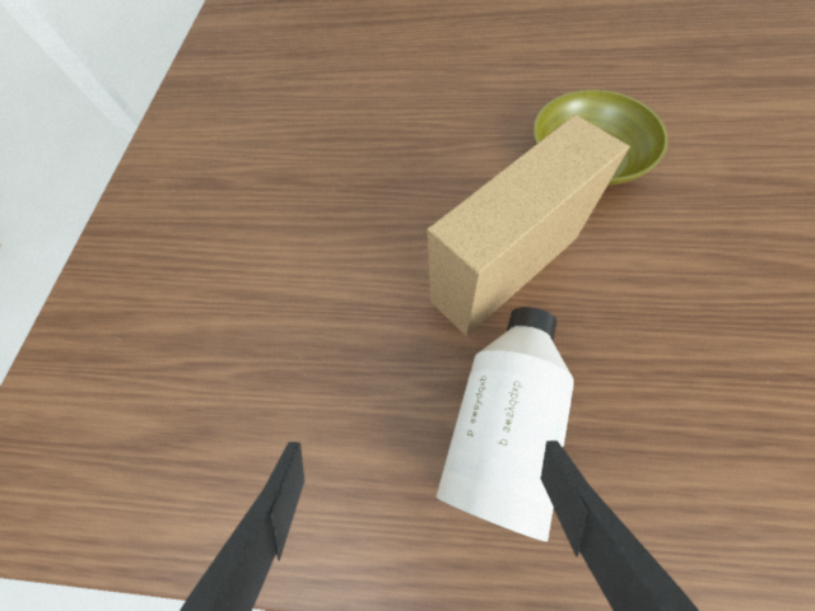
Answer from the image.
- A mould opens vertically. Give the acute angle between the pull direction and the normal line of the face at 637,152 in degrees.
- 41 degrees
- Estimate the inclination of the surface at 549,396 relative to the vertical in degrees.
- 64 degrees
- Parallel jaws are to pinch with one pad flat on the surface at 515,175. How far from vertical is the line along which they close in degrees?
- 0 degrees
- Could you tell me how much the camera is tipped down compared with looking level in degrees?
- 65 degrees
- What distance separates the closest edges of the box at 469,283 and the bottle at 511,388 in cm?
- 1.4 centimetres
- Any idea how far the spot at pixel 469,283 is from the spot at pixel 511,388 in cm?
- 6.2 centimetres
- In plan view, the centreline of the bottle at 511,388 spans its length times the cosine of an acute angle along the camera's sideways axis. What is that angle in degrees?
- 71 degrees
